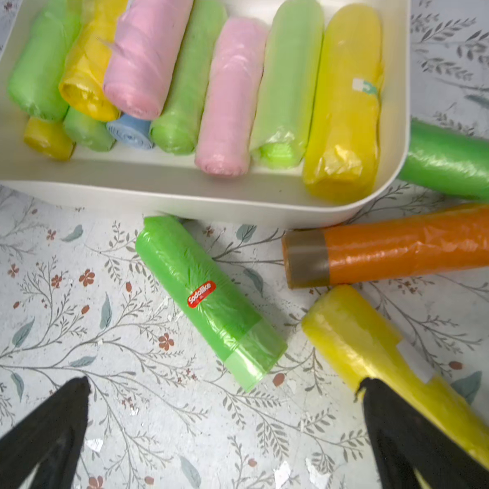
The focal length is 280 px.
Q1. Would a coin placed midway between the green roll at (247,345) and the yellow roll at (360,343) be on the left of the yellow roll at (360,343) in the photo?
A1. yes

Q2. Would sliding the orange roll at (464,237) rightward in the image start closing the horizontal gap to the yellow roll at (360,343)?
A2. no

Q3. As the wrist camera sees it, which direction, left or right, brings the gripper toward contact with the orange roll at (464,237)?
A3. right

Q4. For the part of the storage box at (151,182) to be kept by the crop, which half of the frame should be trimmed off, left or right?
A4. right

